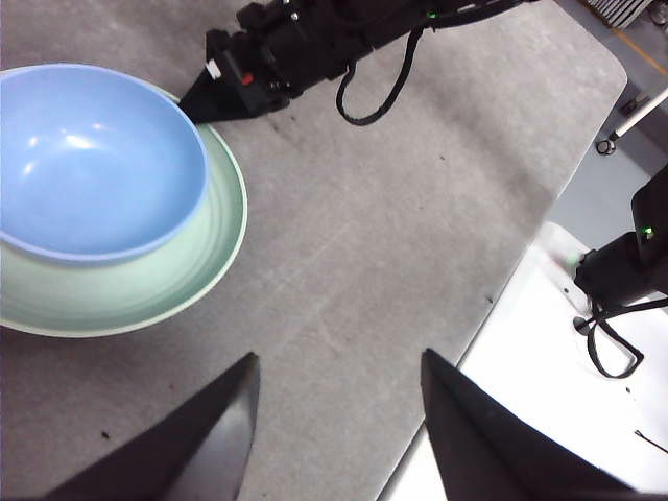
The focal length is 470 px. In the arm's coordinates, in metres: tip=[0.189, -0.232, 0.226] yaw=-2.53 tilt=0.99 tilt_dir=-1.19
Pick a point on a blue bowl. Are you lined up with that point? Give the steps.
Blue bowl: at (89, 158)
Going straight down, the gripper lands at: (229, 483)
Error right in the image: about -0.122 m
Error up in the image: about 0.182 m
Image right, in the arm's axes = (cos(yaw), sin(yaw)) = (cos(-2.53), sin(-2.53)) = (-0.819, -0.574)
Image up, in the arm's axes = (-sin(yaw), cos(yaw)) = (0.574, -0.819)
Move = error right * image right + error up * image up = -0.122 * (-0.819, -0.574) + 0.182 * (0.574, -0.819) = (0.204, -0.079) m
Goal = tip + move = (0.189, -0.232) + (0.204, -0.079) = (0.393, -0.311) m
Distance to move = sqrt(0.204^2 + (-0.079)^2) = 0.219 m
Lined up (within 0.02 m)? 0.219 >= 0.02, so no
